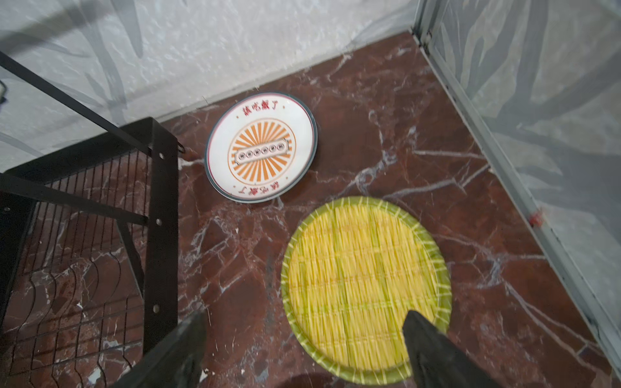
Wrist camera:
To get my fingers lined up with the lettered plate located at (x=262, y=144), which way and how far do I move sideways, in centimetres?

7 centimetres left

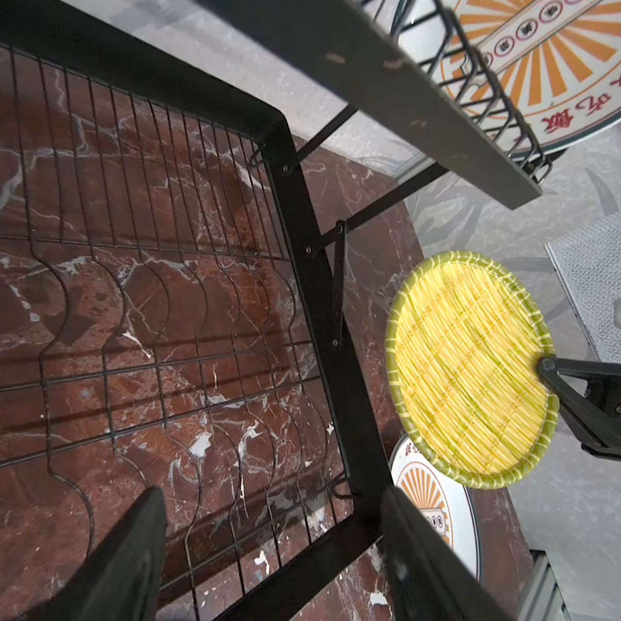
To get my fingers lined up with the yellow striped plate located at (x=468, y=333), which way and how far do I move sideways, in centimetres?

16 centimetres right

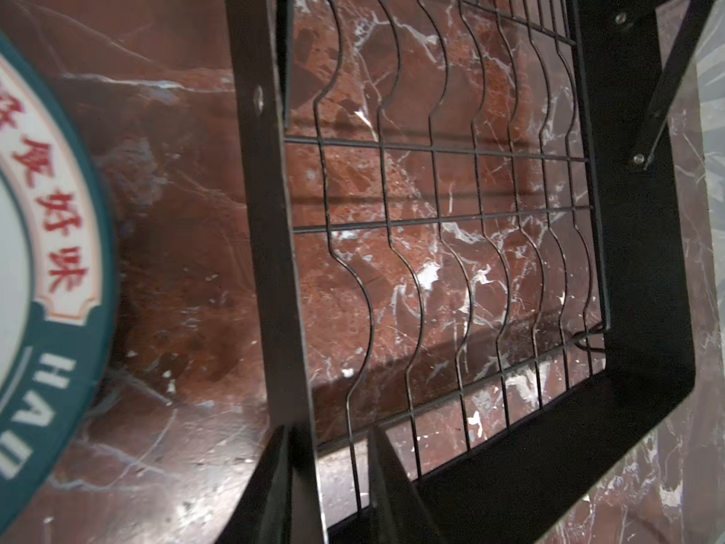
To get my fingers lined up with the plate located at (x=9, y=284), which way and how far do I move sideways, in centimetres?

11 centimetres left

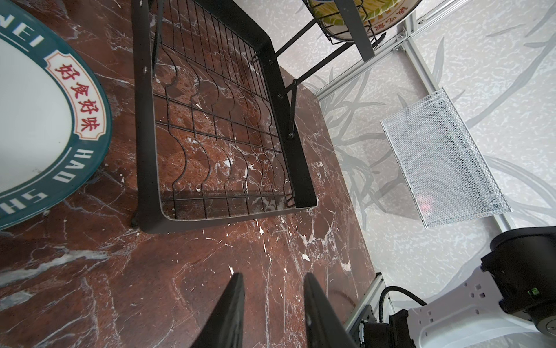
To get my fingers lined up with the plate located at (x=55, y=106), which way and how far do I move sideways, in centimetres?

21 centimetres left

